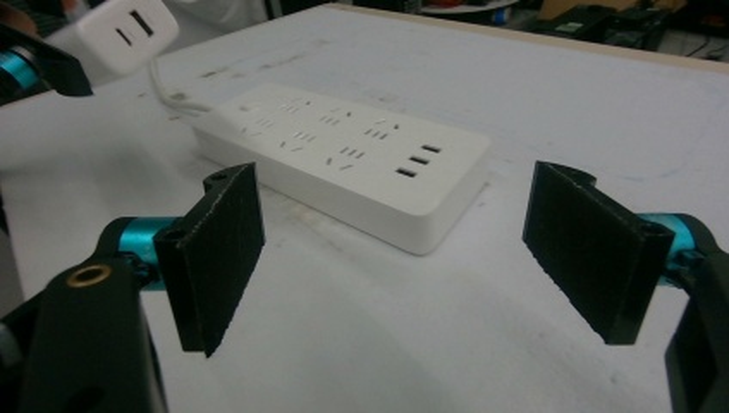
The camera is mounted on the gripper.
Question: what depth is the power strip at (344,159) at
Answer: 23.0 cm.

Question: what depth is the point at (253,255) at
Answer: 10.2 cm.

Question: what depth is the point at (556,388) at
Answer: 14.6 cm.

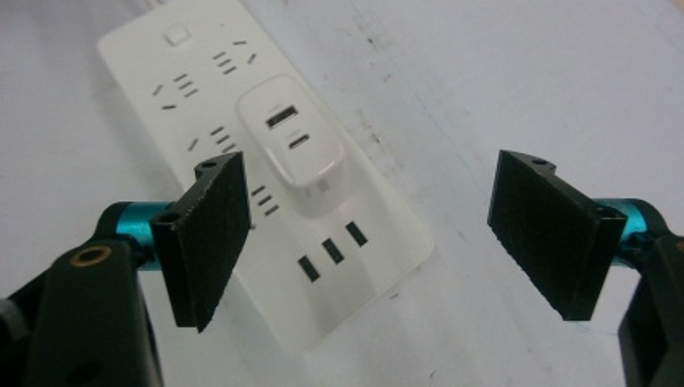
Question: what depth is the small white charger at (294,145) at
Answer: 13.1 cm.

Question: what depth is the point at (407,55) at
Answer: 23.9 cm.

Question: what depth is the point at (452,20) at
Answer: 24.8 cm.

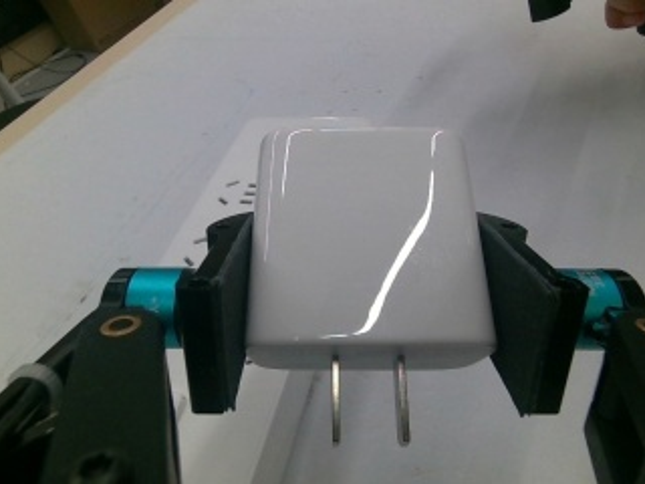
Question: what depth is the glossy white plastic charger at (361,257) at
Answer: 9.0 cm.

Question: what depth is the point at (577,43) at
Answer: 32.6 cm.

Question: what depth is the point at (17,212) at
Answer: 32.8 cm.

